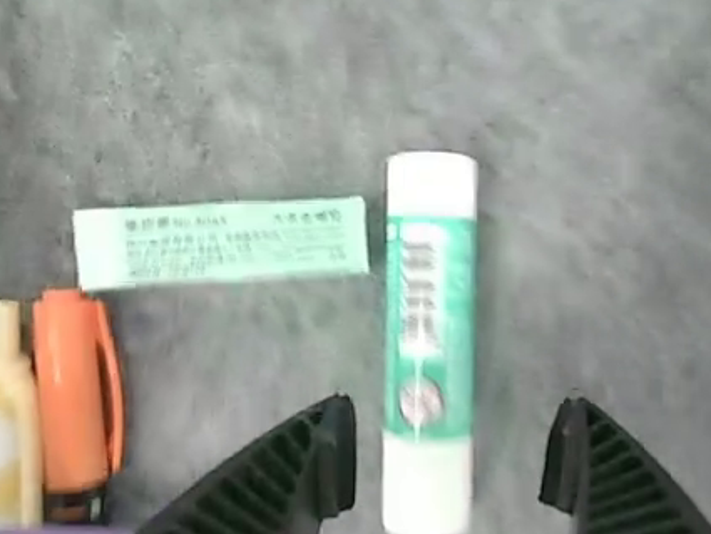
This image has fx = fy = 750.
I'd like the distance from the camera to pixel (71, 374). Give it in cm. approximately 16.3 centimeters
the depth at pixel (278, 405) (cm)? approximately 17.5 centimeters
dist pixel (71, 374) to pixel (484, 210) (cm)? approximately 9.9 centimeters
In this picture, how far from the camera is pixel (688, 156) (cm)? approximately 18.4 centimeters
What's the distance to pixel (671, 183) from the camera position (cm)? approximately 18.4 centimeters
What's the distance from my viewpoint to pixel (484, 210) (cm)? approximately 18.0 centimeters
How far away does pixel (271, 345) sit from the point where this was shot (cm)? approximately 17.5 centimeters
